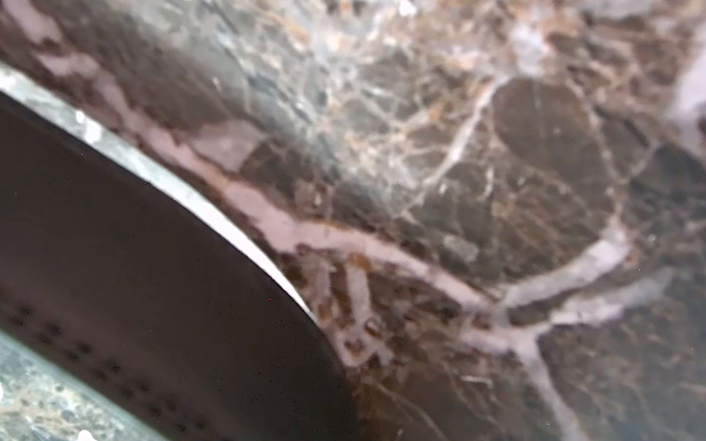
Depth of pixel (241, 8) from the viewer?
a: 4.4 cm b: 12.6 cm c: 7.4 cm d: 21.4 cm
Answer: c
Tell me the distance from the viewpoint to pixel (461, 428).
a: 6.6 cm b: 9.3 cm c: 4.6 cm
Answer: b
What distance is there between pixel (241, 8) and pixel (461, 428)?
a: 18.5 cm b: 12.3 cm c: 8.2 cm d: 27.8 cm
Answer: c
